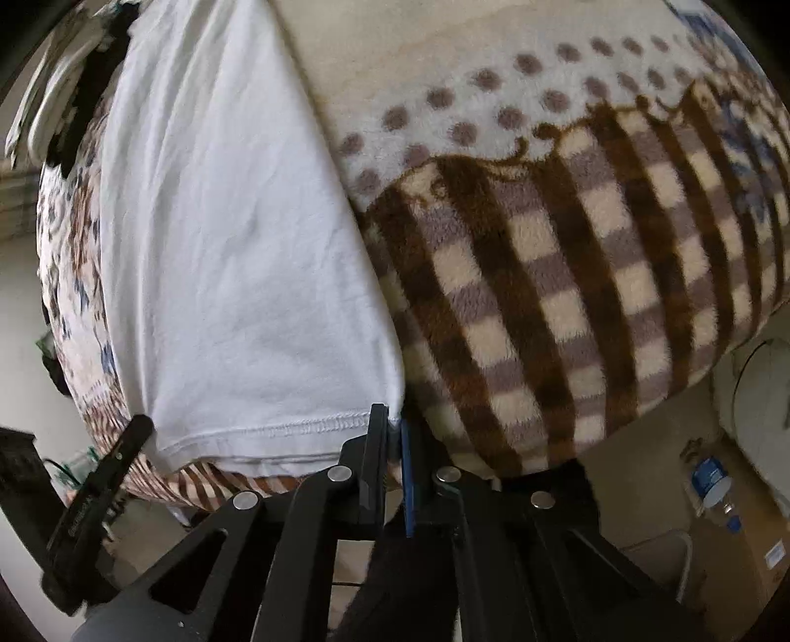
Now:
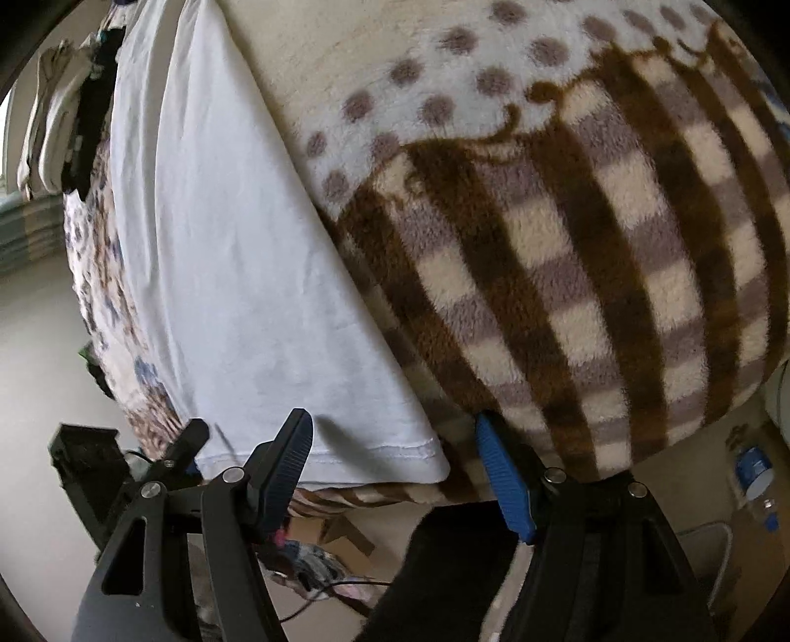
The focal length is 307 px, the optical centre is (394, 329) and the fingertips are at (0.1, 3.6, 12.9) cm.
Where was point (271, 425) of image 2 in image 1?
[253, 399]
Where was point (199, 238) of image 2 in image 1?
[212, 210]
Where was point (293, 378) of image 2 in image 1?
[290, 347]
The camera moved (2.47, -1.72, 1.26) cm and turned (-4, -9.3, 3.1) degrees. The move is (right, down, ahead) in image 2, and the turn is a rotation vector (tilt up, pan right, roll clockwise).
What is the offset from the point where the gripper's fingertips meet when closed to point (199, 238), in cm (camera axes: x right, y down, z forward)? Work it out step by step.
Match in image 1: (212, 210)
Lens distortion: large, but it mostly cancels out here
Corrected for the turn = (212, 210) rotated by (4, 9.3, -3.1) degrees = (264, 204)
Shift in x = 264 - 199 = 65 px
Pixels from centre = 264 - 394 = -130 px
Depth = (focal length * move right - pixels from centre * move ahead) / shift = (307 * 2.47 - (-130) * 1.26) / 65 = (758.29 - (-163.8)) / 65 = 922.09 / 65 = 14.2 cm
Right of the camera ~ -11.1 cm
Down from the camera ~ -5.2 cm
From the fingertips = (right, down, depth) - fingertips = (-11.1, -5.2, 14.2) - (0.1, 3.6, 12.9) = (-11.2, -8.8, 1.3) cm
Between the fingers? no
